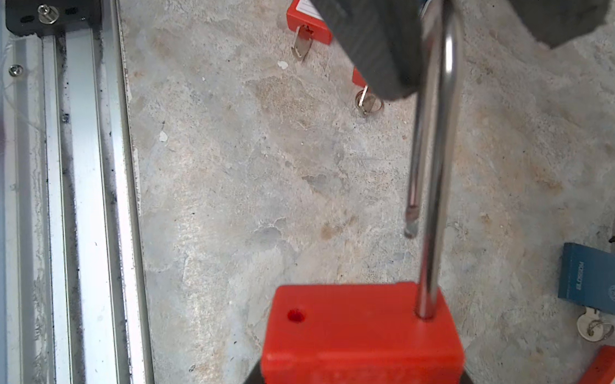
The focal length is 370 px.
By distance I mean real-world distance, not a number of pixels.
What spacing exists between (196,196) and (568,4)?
27.2cm

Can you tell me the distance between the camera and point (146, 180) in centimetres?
30.4

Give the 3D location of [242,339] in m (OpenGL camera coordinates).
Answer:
(-0.044, -0.097, -0.276)

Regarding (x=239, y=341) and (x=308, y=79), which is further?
(x=308, y=79)

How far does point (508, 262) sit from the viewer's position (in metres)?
0.27

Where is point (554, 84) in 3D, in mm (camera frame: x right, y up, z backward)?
(213, 86, -292)

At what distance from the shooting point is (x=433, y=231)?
0.07 metres

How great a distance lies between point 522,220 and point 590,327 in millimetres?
83

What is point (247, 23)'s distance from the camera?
1.062 feet

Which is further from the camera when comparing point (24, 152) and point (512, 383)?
point (24, 152)

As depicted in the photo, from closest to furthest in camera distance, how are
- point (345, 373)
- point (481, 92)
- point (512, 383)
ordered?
point (345, 373) → point (512, 383) → point (481, 92)

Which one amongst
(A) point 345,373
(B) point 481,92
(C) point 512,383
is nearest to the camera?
(A) point 345,373

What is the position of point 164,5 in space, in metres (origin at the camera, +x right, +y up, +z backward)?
(-0.124, 0.154, -0.333)

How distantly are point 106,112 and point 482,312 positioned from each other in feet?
1.08

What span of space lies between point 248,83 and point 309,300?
26.0 centimetres

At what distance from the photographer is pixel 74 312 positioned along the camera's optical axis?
293 millimetres

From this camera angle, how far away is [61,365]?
28.2 centimetres

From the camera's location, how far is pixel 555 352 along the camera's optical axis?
0.26m

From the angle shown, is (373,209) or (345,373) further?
(373,209)

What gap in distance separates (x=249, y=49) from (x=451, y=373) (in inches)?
11.84

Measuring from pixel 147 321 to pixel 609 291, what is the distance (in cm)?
33.0

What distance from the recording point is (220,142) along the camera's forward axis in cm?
30.5

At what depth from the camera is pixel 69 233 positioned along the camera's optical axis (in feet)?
0.99
